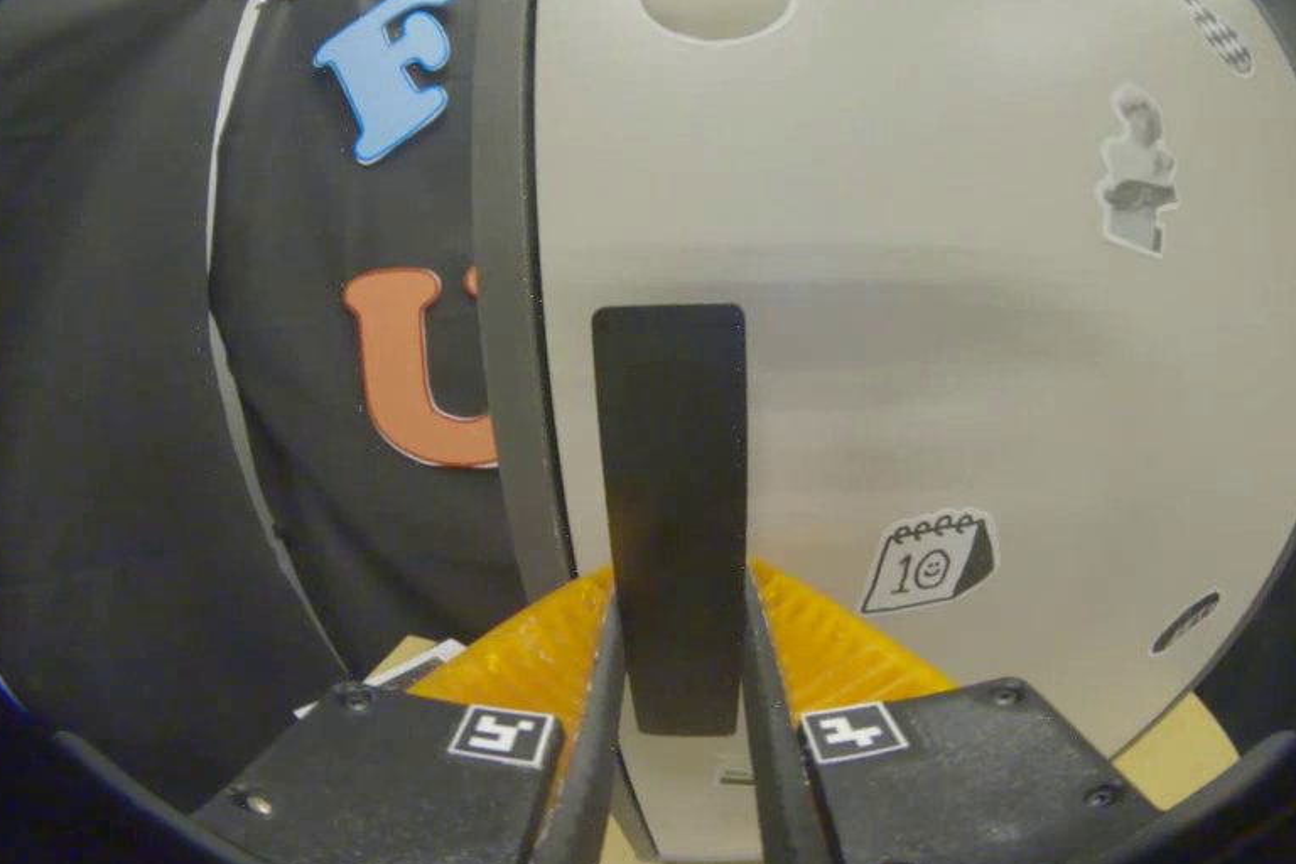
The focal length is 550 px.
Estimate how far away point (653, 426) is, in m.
0.115
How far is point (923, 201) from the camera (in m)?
0.127
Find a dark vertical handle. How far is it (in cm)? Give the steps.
Position in the image: (669, 350)
Edge pixels: (610, 520), (745, 520)
Span in pixels = 745 − 610 = 135 px
Physical span ≈ 3.0 cm
Distance from the camera = focal length × physical span / span in pixels = 550 × 3.0 / 135 = 12.2 cm
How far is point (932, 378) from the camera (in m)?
0.136
